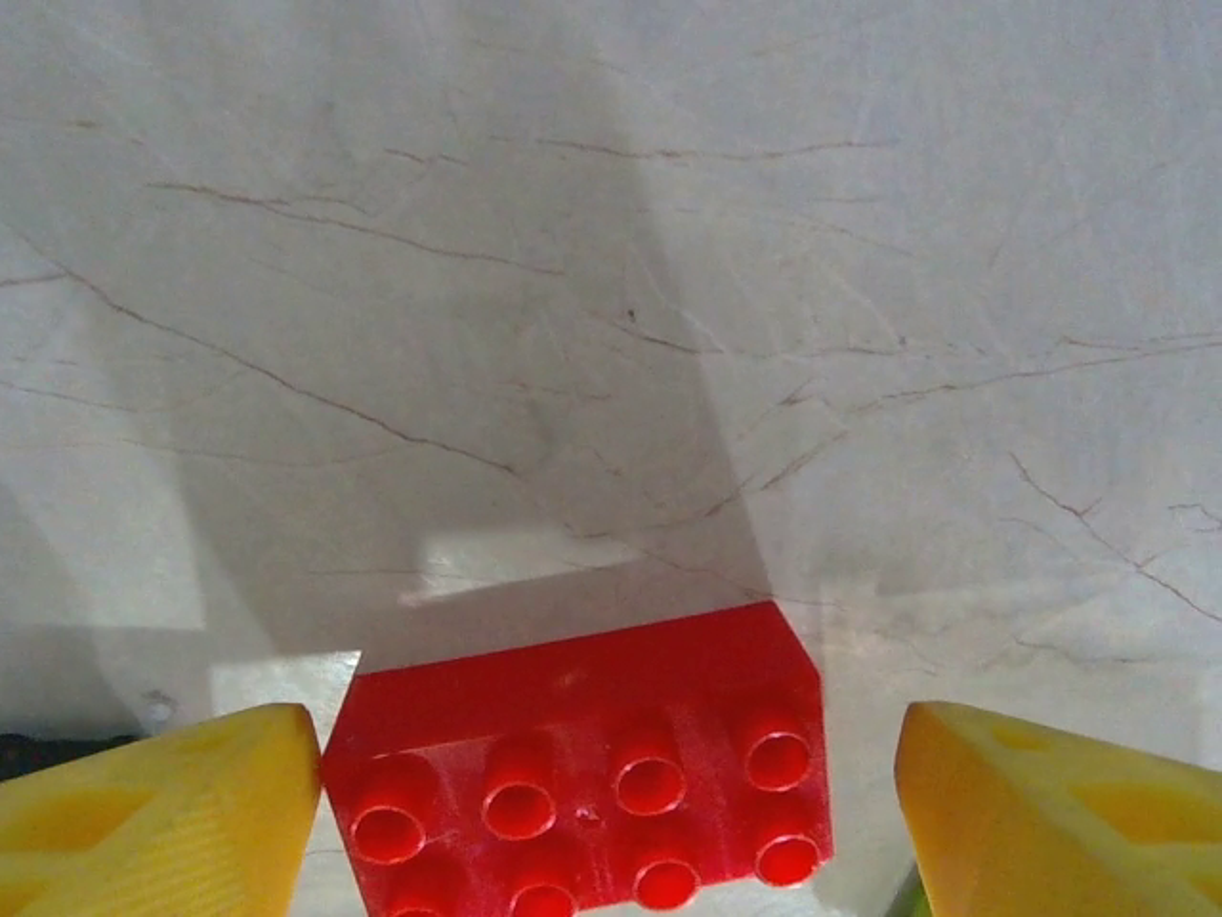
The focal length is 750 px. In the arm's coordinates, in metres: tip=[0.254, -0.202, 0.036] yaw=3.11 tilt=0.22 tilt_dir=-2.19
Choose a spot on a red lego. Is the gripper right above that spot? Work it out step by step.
Red lego: pixel (642, 765)
Spot straight below the gripper: (606, 744)
Offset right in the image ≈ 0.004 m
Offset up in the image ≈ -0.001 m
Image right, in the arm's axes = (cos(yaw), sin(yaw)) = (cos(3.11), sin(3.11)) = (-1.000, 0.032)
Image up, in the arm's axes = (-sin(yaw), cos(yaw)) = (-0.032, -1.000)
Move = offset right × image right + offset up × image up = 0.004 × (-1.000, 0.032) + (-0.001) × (-0.032, -1.000) = (-0.004, 0.001) m
New position = tip + move = (0.254, -0.202) + (-0.004, 0.001) = (0.250, -0.201) m
Length of the move = √((-0.004)² + 0.001²) = 0.004 m
Lined up (within 0.02 m)? 0.004 < 0.02, so yes
